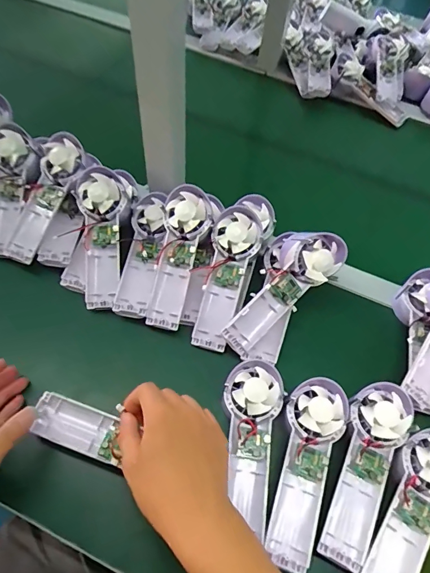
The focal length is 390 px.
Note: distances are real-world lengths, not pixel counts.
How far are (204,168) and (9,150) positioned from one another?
1.777 ft

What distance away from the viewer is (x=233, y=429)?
1.312ft

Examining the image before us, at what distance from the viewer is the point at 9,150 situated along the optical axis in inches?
19.31

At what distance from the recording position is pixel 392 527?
37.5cm

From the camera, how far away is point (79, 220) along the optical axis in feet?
1.725

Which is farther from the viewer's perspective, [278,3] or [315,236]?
[278,3]

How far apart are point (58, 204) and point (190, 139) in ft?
1.431

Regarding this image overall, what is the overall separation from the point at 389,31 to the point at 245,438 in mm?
882

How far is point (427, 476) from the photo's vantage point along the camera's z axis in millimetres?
381

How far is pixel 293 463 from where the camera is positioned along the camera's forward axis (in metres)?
0.390

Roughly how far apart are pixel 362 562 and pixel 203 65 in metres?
0.815

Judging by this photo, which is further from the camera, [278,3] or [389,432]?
[278,3]

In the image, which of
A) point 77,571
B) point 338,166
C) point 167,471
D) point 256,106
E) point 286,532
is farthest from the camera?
point 256,106

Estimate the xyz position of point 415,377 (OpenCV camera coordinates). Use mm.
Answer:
(223, 100, 434)

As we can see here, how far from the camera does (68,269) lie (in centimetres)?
49.9

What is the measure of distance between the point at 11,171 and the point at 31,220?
0.073 m

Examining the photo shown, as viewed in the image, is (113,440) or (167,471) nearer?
(167,471)

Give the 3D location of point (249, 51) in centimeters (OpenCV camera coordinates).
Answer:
(6.9, -47.3, 78.7)

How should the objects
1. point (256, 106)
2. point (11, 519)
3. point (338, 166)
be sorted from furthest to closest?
point (256, 106)
point (338, 166)
point (11, 519)

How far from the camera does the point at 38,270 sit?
49.7cm

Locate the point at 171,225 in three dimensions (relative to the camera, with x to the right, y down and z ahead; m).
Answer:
(-0.054, -0.075, 0.485)

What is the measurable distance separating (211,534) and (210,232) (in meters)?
0.320

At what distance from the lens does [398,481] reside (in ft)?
1.283
